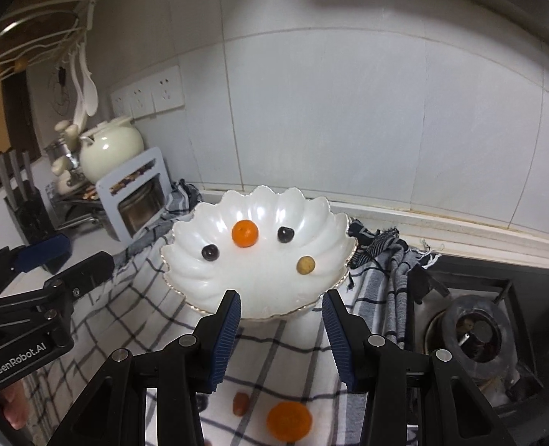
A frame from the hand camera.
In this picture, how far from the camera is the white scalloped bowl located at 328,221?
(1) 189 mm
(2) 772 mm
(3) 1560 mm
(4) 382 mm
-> 4
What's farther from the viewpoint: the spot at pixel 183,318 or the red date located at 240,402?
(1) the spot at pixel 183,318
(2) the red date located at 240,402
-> 1
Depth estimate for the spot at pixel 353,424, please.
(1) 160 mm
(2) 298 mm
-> 1
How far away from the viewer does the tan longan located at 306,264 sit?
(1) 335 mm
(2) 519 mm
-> 1
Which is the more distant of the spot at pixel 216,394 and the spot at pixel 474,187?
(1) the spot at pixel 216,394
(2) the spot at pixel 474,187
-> 2
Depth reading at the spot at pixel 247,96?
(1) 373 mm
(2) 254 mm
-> 1
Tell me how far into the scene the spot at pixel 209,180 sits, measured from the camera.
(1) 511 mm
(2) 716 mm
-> 1
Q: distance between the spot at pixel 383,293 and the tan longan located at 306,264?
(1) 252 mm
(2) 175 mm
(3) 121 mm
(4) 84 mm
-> 3
